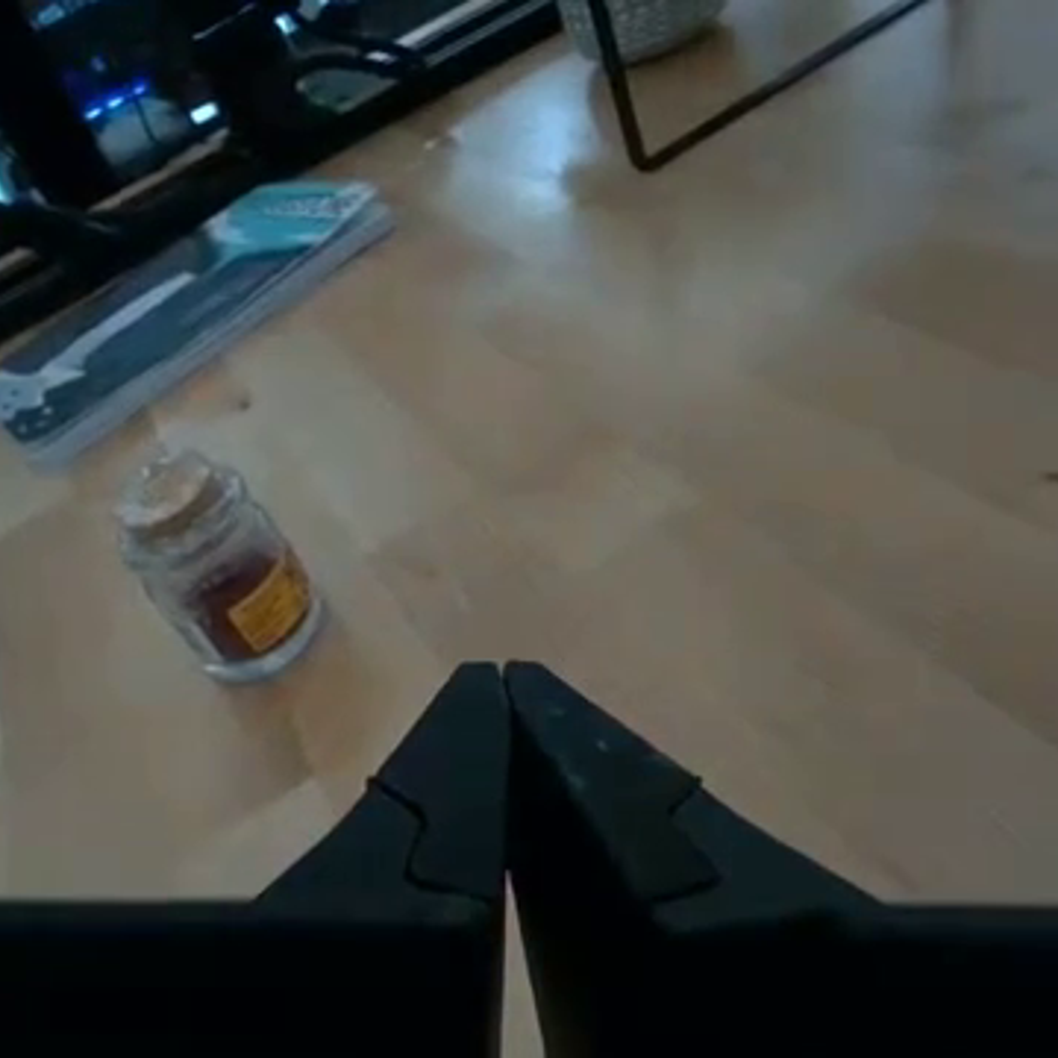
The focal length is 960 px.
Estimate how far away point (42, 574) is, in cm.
36.7
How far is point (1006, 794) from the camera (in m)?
0.178
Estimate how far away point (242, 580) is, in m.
0.261
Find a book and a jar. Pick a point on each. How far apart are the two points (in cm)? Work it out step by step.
Book: at (119, 351), depth ≈ 47.4 cm
Jar: at (210, 556), depth ≈ 25.5 cm
Gap in the image plane ≈ 13.3 cm
Depth gap = 47.4 - 25.5 = 21.9 cm
Straight-line distance = √(gap in the image plane² + depth gap²) = √(13.3² + 21.9²) = 25.6 cm
